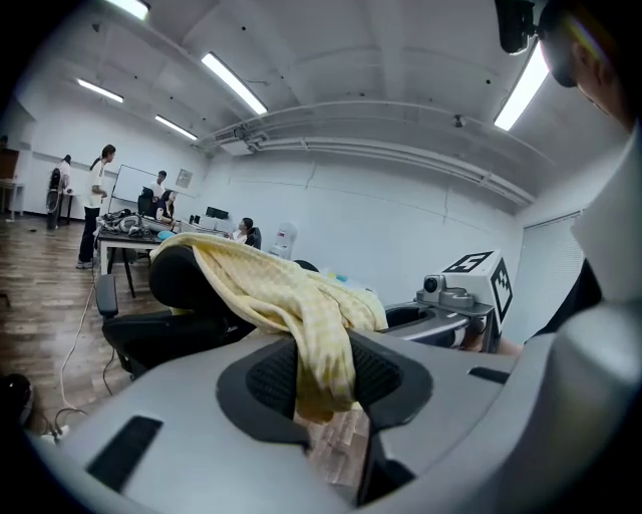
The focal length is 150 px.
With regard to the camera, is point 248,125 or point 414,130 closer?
point 414,130

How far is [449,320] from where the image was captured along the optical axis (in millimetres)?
105

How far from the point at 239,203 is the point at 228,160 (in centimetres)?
178.0

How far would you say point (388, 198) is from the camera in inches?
88.81

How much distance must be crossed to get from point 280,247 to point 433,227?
2.57 metres

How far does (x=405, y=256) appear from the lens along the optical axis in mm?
2160

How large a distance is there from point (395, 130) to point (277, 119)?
2347 millimetres

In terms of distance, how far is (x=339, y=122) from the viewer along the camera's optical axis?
240.7cm

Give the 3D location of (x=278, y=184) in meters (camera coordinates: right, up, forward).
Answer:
(-0.885, 1.530, 3.006)

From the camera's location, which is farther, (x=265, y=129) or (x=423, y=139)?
(x=265, y=129)

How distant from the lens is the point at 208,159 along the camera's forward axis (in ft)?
12.97

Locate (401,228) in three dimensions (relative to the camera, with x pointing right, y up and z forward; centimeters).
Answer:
(128.5, 42.6, 218.4)

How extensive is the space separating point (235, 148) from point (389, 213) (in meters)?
3.85

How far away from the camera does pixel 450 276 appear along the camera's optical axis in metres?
0.14

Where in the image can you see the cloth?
[319, 345]

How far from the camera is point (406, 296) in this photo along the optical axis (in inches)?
84.14

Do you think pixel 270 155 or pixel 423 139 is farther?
pixel 270 155

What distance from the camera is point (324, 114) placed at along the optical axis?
7.241ft
